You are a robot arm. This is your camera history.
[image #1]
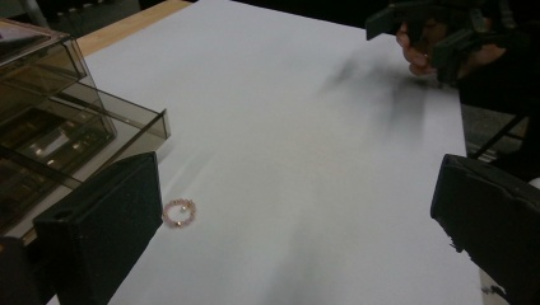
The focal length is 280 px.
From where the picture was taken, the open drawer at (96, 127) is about 0.254 meters away.
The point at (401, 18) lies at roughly 0.327 meters from the camera.
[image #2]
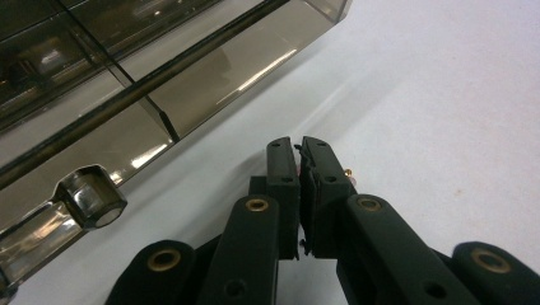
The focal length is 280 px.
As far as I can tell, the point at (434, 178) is 0.114 meters from the camera.
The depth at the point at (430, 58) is 0.141 meters.
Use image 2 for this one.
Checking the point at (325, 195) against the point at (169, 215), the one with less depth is the point at (325, 195).
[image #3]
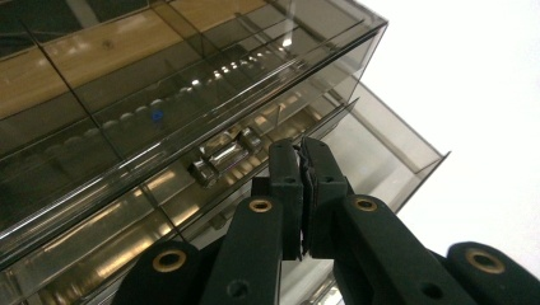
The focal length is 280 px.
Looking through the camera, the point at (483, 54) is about 0.316 meters away.
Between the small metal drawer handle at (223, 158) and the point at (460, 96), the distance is 0.274 meters.
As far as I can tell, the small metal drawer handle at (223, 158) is 0.121 meters from the camera.
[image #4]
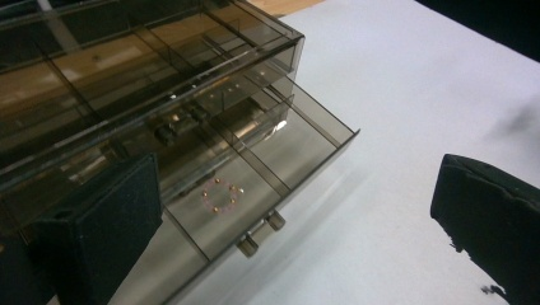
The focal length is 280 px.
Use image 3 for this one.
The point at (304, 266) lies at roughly 0.185 meters from the camera.
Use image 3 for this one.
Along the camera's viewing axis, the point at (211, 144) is 0.116 meters out.
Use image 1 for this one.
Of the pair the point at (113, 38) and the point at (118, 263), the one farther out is the point at (113, 38).
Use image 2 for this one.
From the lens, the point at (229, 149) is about 0.116 meters away.
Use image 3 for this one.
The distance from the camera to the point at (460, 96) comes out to 0.280 meters.
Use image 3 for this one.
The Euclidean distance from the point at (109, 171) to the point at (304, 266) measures 0.137 meters.
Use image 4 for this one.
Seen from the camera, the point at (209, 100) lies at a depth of 0.183 meters.
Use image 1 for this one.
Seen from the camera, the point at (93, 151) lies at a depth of 0.260 meters.
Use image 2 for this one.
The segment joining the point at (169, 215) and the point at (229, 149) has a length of 0.035 meters.
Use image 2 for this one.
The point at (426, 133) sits 0.122 meters from the camera.
